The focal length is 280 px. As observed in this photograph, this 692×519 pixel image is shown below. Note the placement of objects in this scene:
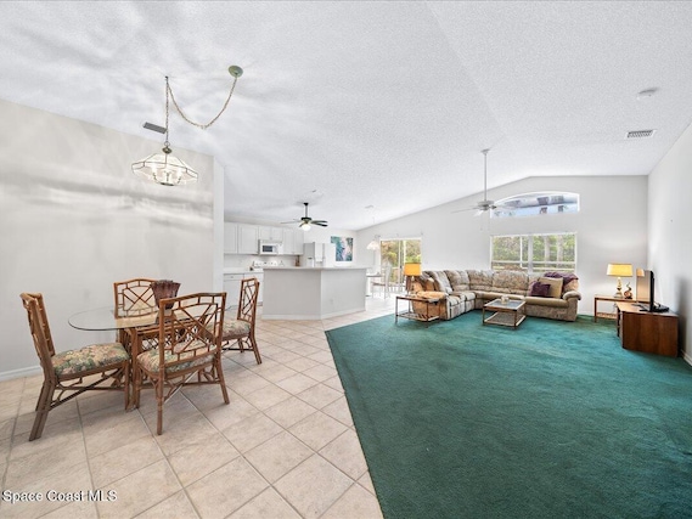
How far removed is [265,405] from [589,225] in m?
7.46

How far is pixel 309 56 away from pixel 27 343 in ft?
12.8

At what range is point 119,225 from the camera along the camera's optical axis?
10.9 ft

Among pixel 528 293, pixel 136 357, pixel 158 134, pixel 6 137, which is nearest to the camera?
pixel 136 357

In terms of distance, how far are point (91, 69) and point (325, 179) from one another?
3.54 m

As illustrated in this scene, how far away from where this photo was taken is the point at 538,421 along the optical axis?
216 cm

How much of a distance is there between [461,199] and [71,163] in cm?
806

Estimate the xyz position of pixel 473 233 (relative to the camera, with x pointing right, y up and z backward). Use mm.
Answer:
(3500, 702, -7853)

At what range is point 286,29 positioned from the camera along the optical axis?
2.19m

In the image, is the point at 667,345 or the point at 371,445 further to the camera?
the point at 667,345

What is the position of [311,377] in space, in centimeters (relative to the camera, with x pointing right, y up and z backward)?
(-34, -120, -289)

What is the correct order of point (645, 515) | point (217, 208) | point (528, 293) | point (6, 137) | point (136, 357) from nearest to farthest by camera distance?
point (645, 515) < point (136, 357) < point (6, 137) < point (217, 208) < point (528, 293)

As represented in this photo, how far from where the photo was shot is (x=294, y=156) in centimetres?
447

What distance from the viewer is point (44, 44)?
208 cm

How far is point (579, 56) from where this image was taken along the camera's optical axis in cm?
244

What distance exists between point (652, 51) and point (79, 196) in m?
5.46

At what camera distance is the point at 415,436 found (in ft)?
6.42

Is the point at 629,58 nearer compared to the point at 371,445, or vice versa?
the point at 371,445

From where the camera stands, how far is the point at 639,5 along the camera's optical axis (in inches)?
75.2

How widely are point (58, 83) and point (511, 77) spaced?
425cm

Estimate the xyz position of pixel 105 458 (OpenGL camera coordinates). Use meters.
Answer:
(-1.44, -1.20, -1.69)

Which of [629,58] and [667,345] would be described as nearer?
[629,58]

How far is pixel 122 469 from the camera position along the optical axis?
160 centimetres
